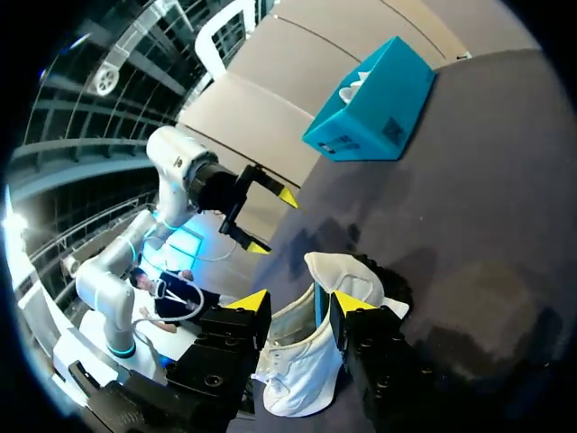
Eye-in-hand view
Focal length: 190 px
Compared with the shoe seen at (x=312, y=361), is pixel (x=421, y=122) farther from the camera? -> Yes
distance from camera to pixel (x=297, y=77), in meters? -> Pixel (x=297, y=77) sits 1.440 meters from the camera.
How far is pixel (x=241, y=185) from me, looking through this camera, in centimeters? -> The depth of pixel (x=241, y=185) is 30.0 centimeters.
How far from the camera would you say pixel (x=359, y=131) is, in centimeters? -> Seen from the camera, pixel (x=359, y=131) lies at a depth of 31.0 centimeters.
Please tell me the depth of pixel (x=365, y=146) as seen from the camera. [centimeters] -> Along the camera's viewing axis, pixel (x=365, y=146) is 35.7 centimeters out.
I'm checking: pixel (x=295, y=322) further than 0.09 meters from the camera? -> Yes
